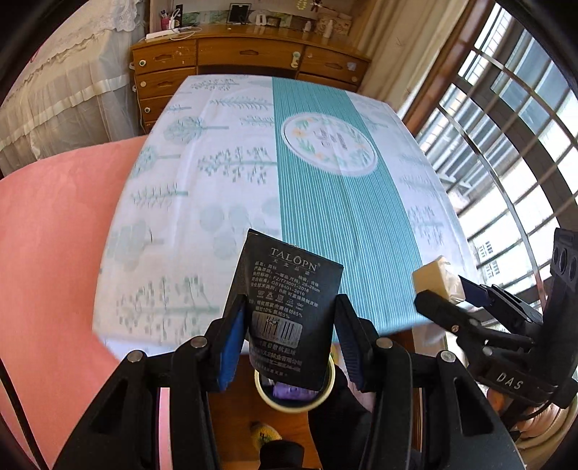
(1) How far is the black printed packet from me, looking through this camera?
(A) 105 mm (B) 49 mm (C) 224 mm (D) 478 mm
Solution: (A)
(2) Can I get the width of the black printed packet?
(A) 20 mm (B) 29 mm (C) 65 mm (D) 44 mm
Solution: (D)
